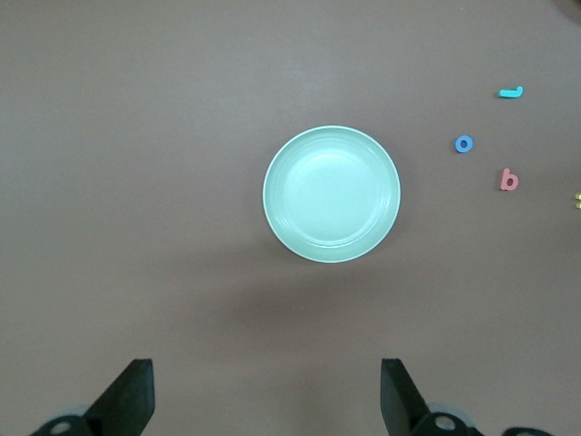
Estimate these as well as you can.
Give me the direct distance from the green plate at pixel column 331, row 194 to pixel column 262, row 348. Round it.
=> about 27 cm
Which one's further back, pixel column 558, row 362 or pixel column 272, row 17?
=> pixel column 558, row 362
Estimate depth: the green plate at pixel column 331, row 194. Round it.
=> about 57 cm
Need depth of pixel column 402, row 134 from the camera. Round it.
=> about 57 cm
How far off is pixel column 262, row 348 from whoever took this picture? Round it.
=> about 62 cm
